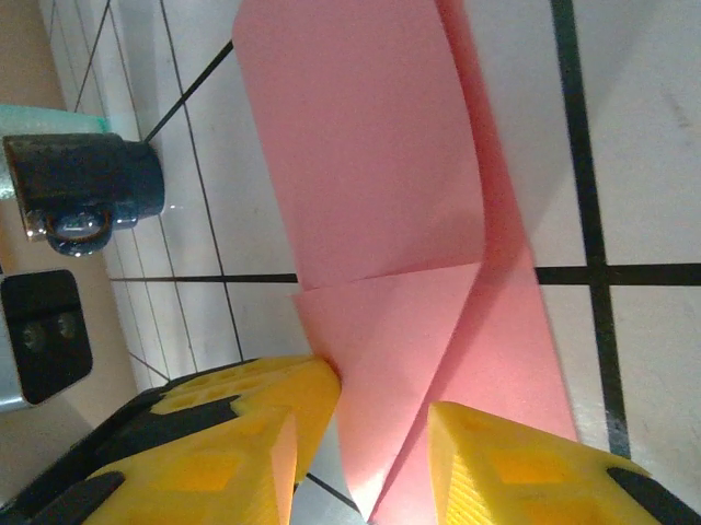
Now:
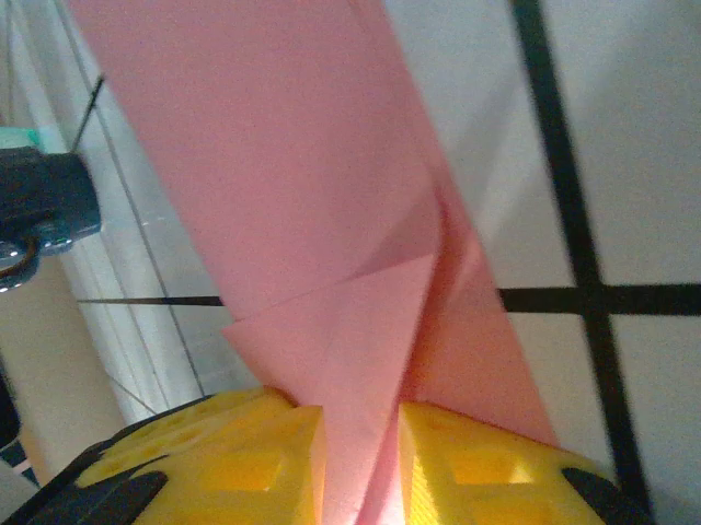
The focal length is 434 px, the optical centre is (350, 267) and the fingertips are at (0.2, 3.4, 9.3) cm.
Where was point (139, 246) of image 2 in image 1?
[202, 228]
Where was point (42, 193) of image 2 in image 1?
[120, 174]
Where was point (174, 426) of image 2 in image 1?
[228, 379]
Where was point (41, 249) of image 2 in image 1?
[113, 223]
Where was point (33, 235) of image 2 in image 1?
[109, 210]
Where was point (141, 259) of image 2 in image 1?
[202, 240]
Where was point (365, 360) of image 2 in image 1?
[406, 345]
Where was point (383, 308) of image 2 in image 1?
[430, 302]
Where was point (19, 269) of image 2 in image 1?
[95, 238]
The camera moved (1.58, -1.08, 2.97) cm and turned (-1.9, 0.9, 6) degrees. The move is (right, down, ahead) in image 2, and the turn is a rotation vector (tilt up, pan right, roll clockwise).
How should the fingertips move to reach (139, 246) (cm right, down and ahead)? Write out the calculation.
In image 1: (202, 228)
Lens distortion: small
Corrected for the turn = (202, 228) rotated by (1.9, -0.9, -6) degrees = (190, 229)
Shift in x = 190 - 139 = 51 px
Pixels from centre = 190 - 350 = -160 px
Depth = (focal length * move right - pixels from centre * move ahead) / shift = (434 * 1.58 - (-160) * 2.97) / 51 = (685.72 - (-475.2)) / 51 = 1160.92 / 51 = 22.8 cm
Right of the camera = (x - centre x) * depth / focal length = (139 - 350) * 22.8 / 434 = -11.1 cm
Down from the camera = (y - centre y) * depth / focal length = (246 - 267) * 22.8 / 434 = -1.1 cm
Offset = (right, down, depth) - fingertips = (-11.1, -1.1, 22.8) - (0.2, 3.4, 9.3) = (-11.3, -4.5, 13.5) cm
Between the fingers? no
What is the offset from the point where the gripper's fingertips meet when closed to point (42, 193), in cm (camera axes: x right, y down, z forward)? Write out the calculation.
In image 1: (120, 174)
Lens distortion: small
Corrected for the turn = (120, 174) rotated by (1.9, -0.9, -6) degrees = (100, 183)
Shift in x = 100 - 42 = 58 px
Pixels from centre = 100 - 350 = -250 px
Depth = (focal length * move right - pixels from centre * move ahead) / shift = (434 * 1.58 - (-250) * 2.97) / 58 = (685.72 - (-742.5)) / 58 = 1428.22 / 58 = 24.6 cm
Right of the camera ≈ -17.7 cm
Down from the camera ≈ -4.3 cm
Offset = (right, down, depth) - fingertips = (-17.7, -4.3, 24.6) - (0.2, 3.4, 9.3) = (-17.9, -7.7, 15.3) cm
Between the fingers? no
